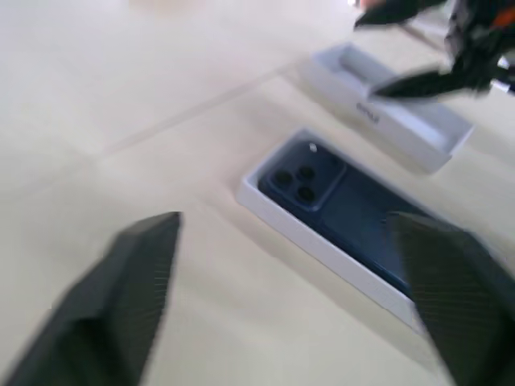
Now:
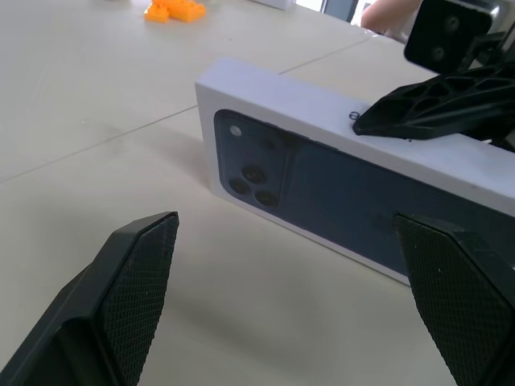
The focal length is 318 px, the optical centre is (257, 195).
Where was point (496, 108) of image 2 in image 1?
out of view
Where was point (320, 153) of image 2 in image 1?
moved
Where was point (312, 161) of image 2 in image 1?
moved
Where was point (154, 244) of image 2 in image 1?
on the gripper
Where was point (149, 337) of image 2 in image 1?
on the gripper
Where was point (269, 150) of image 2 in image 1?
moved
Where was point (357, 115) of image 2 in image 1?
moved
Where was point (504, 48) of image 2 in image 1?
out of view
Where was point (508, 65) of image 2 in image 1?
out of view
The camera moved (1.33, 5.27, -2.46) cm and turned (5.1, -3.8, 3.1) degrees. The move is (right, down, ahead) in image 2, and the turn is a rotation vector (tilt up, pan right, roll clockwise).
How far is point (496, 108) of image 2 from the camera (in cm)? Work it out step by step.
Match in image 1: out of view, so can't triangulate
Depth by eye ≈ 12.4 cm
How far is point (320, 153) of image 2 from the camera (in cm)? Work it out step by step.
Match in image 1: it moved, so can't triangulate
Depth by eye ≈ 14.9 cm
